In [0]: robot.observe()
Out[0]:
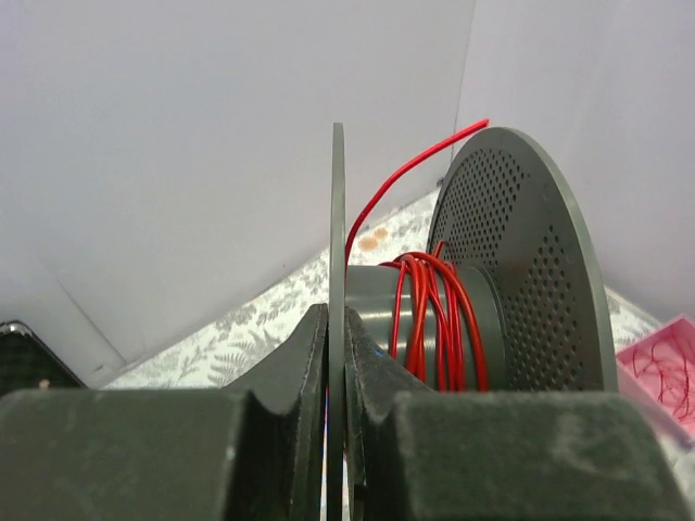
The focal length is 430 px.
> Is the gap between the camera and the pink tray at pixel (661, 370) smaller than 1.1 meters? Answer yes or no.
yes
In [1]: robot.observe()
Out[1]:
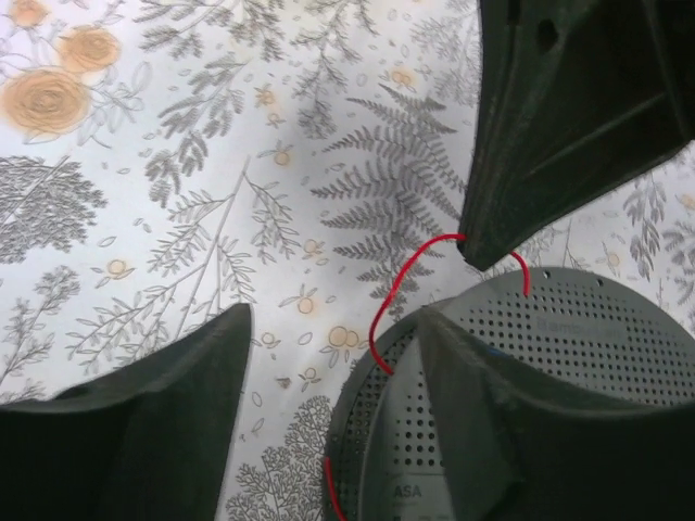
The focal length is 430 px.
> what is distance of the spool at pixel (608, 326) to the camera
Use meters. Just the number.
0.195
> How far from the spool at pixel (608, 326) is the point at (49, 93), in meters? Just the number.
0.307
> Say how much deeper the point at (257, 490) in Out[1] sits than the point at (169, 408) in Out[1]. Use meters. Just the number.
0.120
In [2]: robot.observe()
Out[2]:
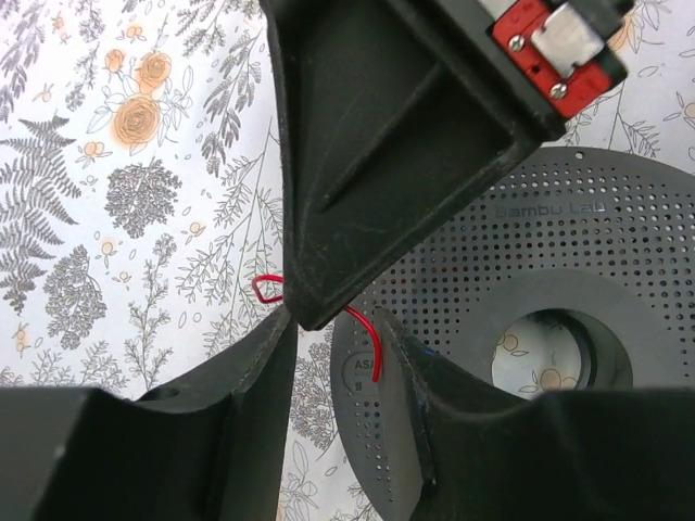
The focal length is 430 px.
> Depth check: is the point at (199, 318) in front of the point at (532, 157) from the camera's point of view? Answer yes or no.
no
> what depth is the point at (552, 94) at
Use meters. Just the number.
0.070
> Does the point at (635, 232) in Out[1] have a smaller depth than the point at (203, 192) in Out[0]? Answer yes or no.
yes
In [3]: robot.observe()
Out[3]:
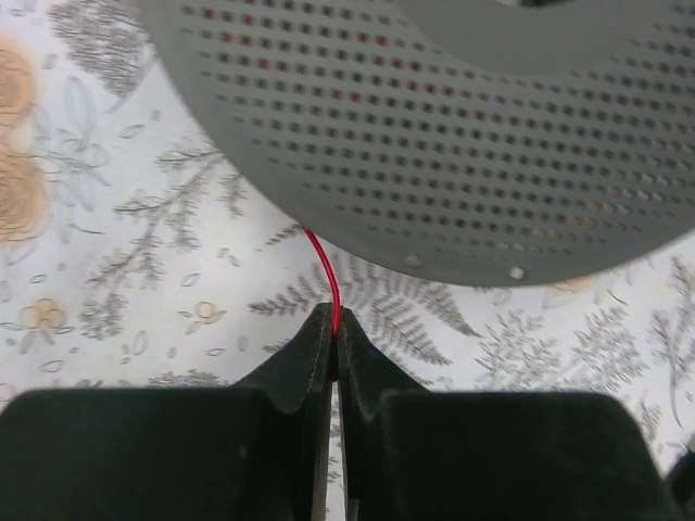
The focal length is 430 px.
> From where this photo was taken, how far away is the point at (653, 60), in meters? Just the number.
0.107
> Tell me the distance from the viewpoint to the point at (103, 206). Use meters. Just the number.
0.169
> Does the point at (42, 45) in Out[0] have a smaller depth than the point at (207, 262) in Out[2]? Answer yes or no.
no
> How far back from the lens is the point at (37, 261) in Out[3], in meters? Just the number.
0.172
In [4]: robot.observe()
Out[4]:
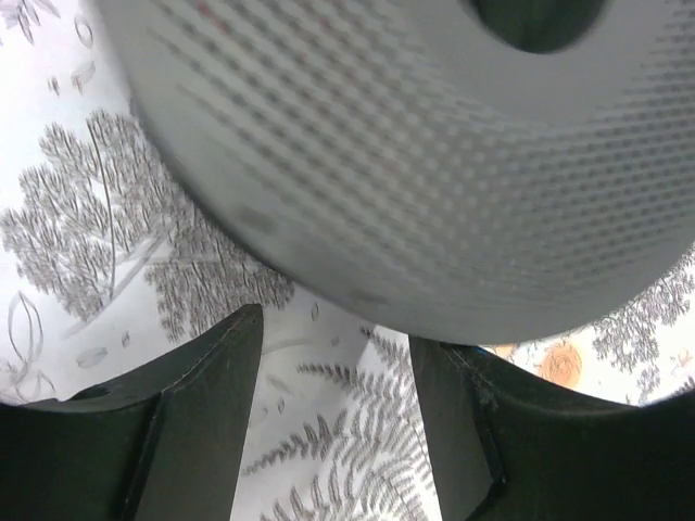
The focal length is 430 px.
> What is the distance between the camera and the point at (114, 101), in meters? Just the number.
0.130
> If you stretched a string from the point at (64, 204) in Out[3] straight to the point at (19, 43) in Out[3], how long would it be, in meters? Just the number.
0.060
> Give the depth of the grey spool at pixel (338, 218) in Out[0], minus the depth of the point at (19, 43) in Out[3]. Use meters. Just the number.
-0.038
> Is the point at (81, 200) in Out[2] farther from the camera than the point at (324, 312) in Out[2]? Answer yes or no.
yes
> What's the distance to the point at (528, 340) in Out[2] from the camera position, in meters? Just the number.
0.242
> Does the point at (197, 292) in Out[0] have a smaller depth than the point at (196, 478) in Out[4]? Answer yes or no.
no
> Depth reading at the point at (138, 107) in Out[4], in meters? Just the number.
0.133
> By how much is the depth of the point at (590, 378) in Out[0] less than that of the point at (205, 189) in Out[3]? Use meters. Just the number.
0.061
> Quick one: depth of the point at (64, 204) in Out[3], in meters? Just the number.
0.168
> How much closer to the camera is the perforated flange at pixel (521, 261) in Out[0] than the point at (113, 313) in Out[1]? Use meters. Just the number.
0.059
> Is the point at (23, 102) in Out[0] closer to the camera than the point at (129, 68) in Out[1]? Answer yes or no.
no
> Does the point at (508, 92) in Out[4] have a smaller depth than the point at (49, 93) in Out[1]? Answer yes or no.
yes
